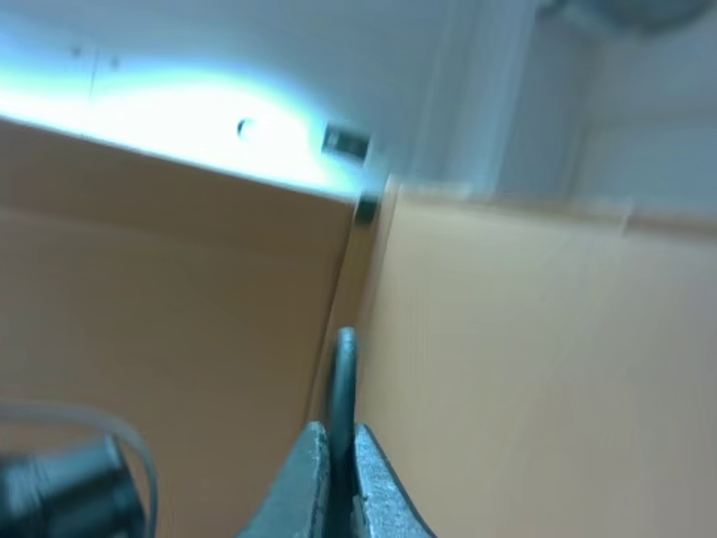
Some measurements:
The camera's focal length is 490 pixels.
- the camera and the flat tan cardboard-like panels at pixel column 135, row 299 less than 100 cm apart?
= Yes
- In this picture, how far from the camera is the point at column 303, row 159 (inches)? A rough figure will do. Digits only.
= 96
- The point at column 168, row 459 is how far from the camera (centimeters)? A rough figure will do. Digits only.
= 88
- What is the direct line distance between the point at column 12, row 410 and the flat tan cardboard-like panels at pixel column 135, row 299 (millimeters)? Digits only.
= 249
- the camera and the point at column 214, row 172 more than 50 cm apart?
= Yes
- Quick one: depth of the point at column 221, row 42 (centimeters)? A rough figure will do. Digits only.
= 218
